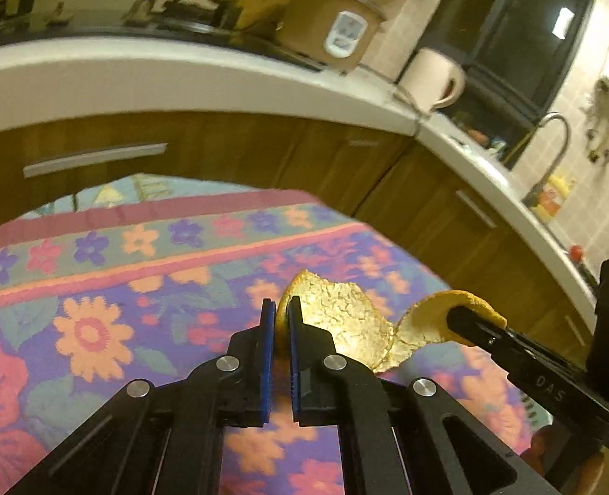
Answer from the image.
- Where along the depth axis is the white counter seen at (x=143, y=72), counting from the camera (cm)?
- approx. 17.0 centimetres
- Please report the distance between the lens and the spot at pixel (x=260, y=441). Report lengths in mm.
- approx. 133 millimetres
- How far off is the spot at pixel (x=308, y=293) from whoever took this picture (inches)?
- approx. 5.3 inches
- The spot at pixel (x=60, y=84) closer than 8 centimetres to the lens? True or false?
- false
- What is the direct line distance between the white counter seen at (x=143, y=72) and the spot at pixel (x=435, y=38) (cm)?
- approx. 145.1 centimetres
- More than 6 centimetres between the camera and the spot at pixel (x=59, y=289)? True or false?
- true
